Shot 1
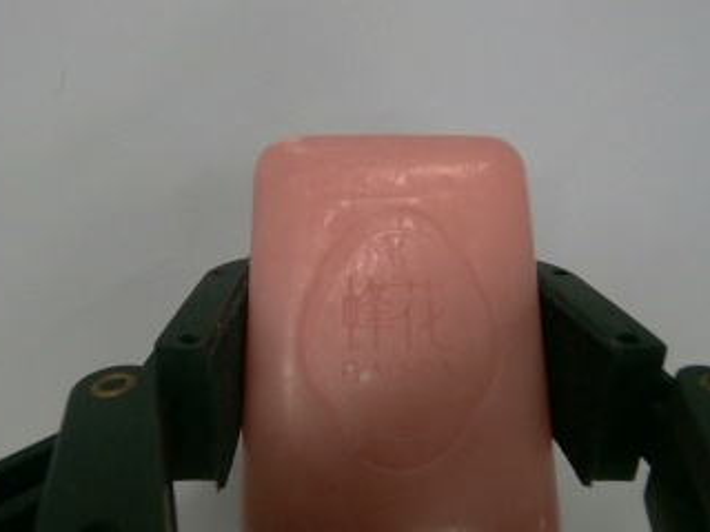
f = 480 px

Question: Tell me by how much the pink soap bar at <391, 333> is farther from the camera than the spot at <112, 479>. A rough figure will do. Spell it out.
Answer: Thirty millimetres

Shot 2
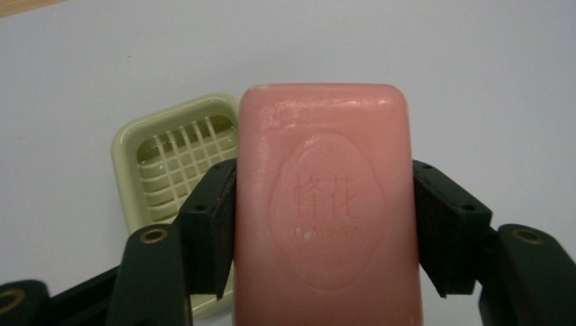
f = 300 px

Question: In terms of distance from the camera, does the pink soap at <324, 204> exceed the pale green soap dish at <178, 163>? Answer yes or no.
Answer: No

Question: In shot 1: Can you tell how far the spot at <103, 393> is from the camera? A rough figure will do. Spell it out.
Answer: Sixty-three millimetres

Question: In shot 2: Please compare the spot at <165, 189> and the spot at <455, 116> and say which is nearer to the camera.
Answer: The spot at <165, 189>

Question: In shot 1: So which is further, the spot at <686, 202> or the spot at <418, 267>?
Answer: The spot at <686, 202>

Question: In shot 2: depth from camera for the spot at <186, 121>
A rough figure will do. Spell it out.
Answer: One hundred ninety-five millimetres

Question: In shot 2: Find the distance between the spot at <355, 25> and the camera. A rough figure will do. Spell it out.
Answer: Two hundred sixty-three millimetres

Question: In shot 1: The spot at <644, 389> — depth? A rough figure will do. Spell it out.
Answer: Seventy millimetres

